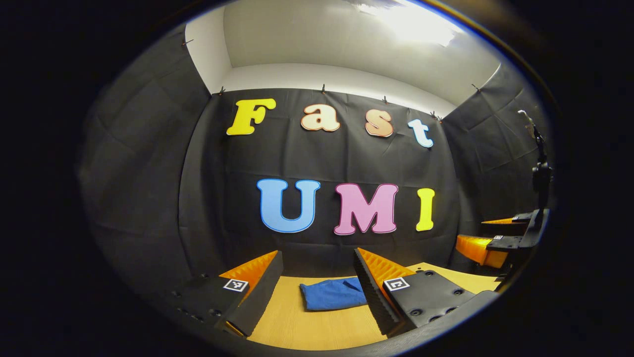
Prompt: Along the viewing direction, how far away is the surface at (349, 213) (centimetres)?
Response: 78.7 cm

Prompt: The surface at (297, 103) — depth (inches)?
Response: 34.7 in

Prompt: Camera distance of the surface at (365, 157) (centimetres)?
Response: 84.0 cm

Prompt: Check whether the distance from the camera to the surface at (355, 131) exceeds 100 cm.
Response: no

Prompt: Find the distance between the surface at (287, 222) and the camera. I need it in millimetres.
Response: 768 mm

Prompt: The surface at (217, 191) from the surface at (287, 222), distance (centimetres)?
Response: 45.4 cm

